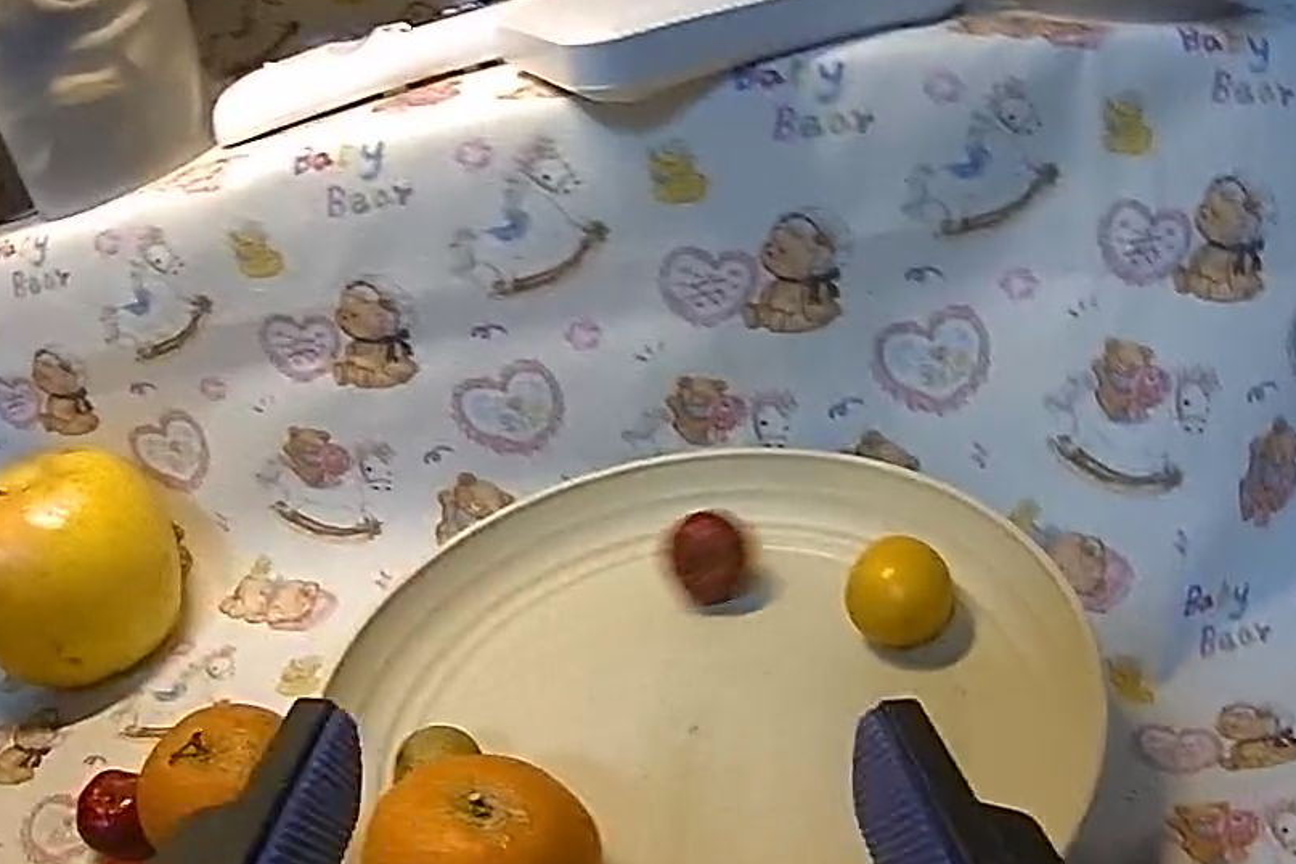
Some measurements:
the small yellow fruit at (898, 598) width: 3 cm
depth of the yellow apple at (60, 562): 28 cm
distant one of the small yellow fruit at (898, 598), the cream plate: the cream plate
